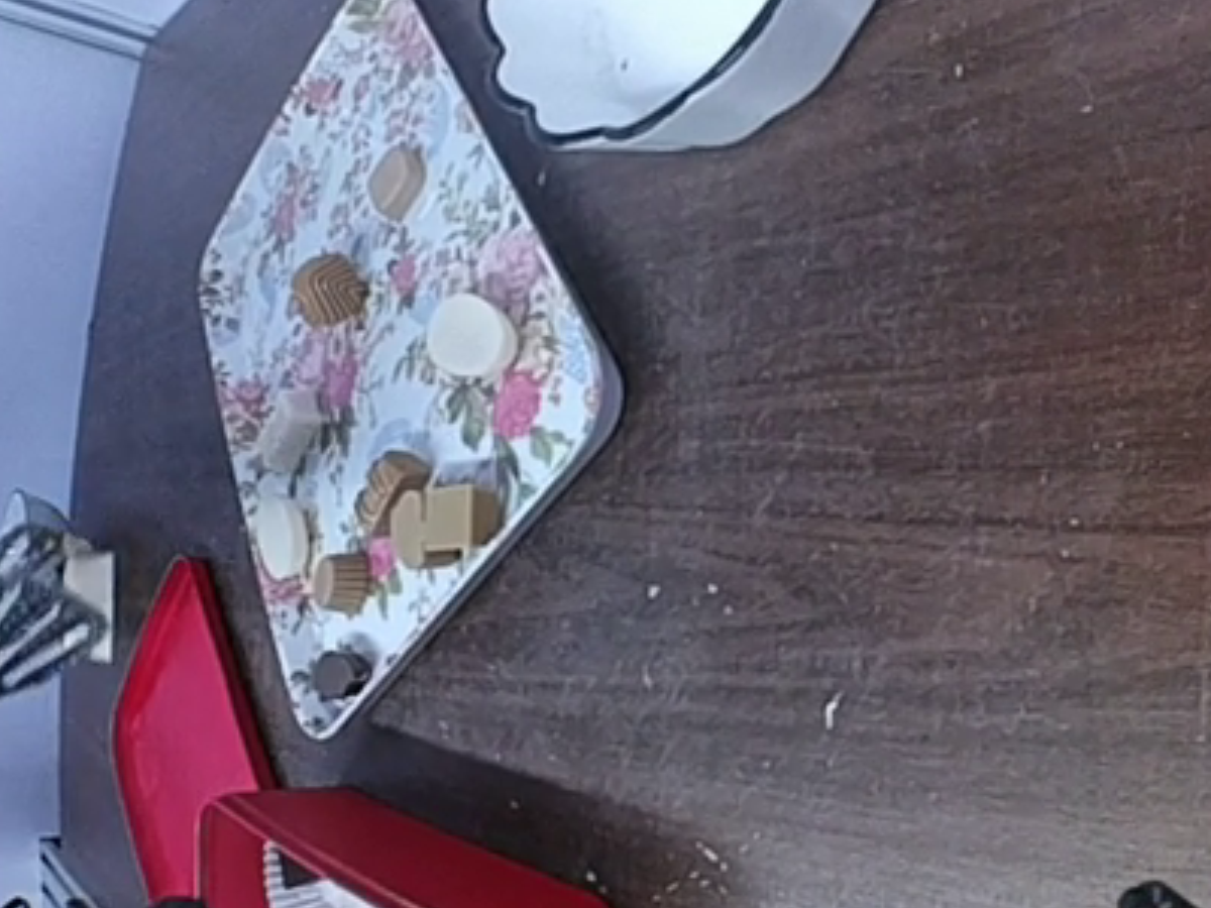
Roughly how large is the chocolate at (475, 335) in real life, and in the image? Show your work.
Actual span ≈ 2.9 cm
Endpoints: (448, 377), (495, 306)
Apparent span = √((495 - 448)² + (377 - 306)²) = 85 px
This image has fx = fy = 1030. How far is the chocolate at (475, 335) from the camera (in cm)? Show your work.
Depth = focal length × actual span / apparent span = 1030 × 2.9 / 85 = 35.1 cm
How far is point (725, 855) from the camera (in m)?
0.256
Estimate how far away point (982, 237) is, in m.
0.230
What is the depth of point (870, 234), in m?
0.253
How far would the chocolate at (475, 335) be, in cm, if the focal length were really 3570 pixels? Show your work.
Depth = focal length × actual span / apparent span = 3570 × 2.9 / 85 = 121.8 cm
